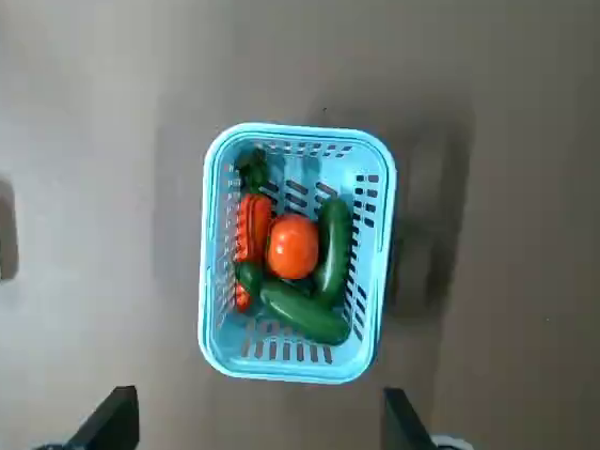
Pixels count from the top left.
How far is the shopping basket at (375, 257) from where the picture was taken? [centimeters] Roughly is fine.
Roughly 44 cm
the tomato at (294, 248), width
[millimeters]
Roughly 64 mm
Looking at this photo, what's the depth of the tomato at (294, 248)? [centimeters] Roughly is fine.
Roughly 51 cm
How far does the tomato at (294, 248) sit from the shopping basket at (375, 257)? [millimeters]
Roughly 111 mm
